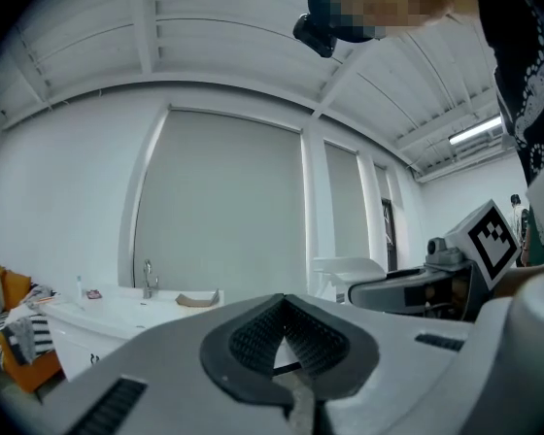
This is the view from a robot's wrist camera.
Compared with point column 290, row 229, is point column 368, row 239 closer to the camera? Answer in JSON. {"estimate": false}
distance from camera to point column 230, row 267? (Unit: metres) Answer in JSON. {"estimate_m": 1.16}
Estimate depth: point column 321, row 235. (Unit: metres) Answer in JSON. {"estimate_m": 1.29}
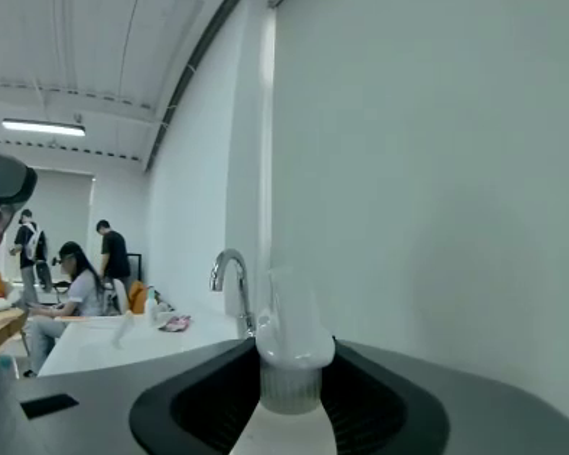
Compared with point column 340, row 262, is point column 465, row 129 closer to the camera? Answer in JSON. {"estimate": true}
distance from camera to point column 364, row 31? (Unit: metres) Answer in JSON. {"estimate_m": 0.55}
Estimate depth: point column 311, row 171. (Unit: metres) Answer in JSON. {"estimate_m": 0.71}
